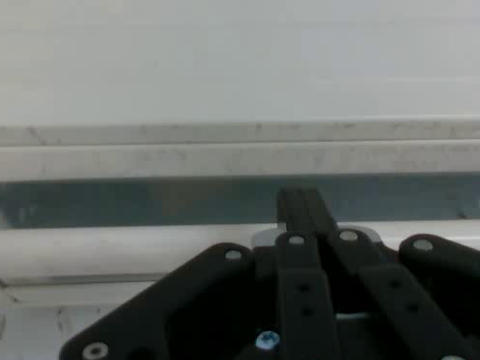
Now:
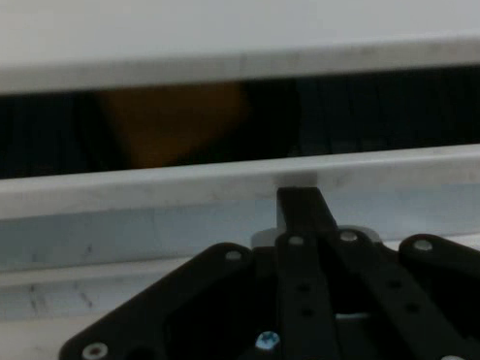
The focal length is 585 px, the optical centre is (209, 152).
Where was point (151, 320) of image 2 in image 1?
on the gripper
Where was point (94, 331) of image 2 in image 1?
on the gripper
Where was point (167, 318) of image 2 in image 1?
on the gripper
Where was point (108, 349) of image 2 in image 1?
on the gripper
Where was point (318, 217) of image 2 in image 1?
on the gripper
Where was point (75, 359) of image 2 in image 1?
on the gripper
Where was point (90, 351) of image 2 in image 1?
on the gripper
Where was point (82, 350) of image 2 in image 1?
on the gripper
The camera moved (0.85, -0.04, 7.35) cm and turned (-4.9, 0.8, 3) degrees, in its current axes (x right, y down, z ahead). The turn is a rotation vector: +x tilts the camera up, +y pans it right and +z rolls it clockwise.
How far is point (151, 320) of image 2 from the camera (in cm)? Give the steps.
Same point in image 1: it moves with the camera, so can't triangulate
Depth ≈ 11.6 cm
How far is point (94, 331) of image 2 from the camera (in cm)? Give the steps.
Same point in image 1: it moves with the camera, so can't triangulate
Depth ≈ 11.3 cm
